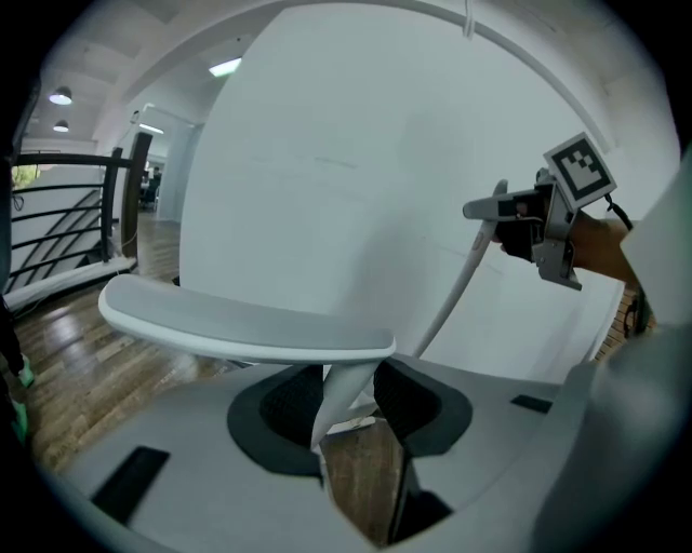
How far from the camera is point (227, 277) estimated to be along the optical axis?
59.0 centimetres

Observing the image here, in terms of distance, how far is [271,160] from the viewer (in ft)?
1.524

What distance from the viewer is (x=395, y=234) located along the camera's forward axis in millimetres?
487

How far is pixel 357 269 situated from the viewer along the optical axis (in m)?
0.526

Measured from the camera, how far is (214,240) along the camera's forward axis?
558 mm

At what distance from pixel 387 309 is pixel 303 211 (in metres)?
0.434

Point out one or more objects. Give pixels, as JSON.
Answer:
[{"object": "white flat-topped plastic handle", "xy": [249, 324]}]

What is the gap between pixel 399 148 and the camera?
0.418m

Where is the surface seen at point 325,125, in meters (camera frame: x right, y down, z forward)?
(-0.070, -0.490, 0.420)

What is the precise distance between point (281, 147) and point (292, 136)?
52 mm

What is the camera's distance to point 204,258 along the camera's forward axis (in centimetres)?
58.4

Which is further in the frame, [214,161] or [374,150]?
[214,161]

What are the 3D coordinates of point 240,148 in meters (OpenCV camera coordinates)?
(-0.404, -0.482, 0.459)

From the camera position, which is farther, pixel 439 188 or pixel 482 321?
pixel 482 321

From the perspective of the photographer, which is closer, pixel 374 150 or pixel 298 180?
pixel 374 150

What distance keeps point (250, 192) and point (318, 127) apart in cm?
32.4

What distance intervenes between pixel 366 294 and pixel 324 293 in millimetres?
141

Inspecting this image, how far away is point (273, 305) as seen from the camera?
59.4cm
